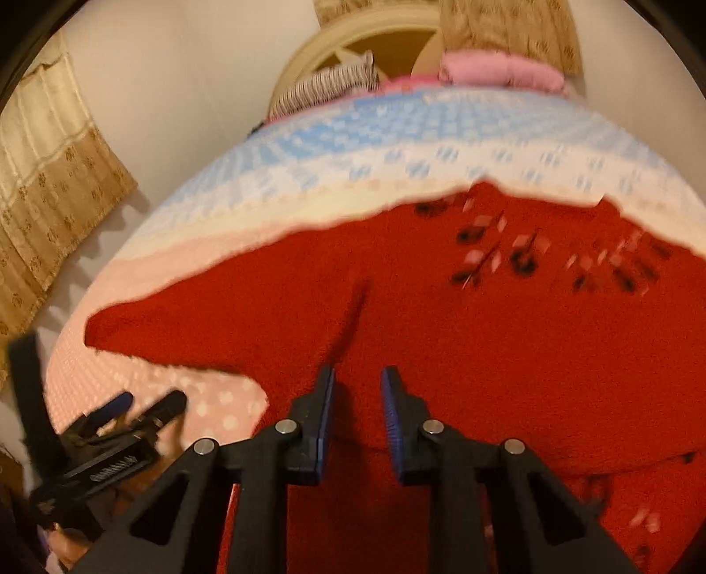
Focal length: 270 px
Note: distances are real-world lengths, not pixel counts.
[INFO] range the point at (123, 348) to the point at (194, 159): 188.7 cm
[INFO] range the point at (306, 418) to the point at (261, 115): 213.1 cm
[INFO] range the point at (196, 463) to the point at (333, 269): 17.4 cm
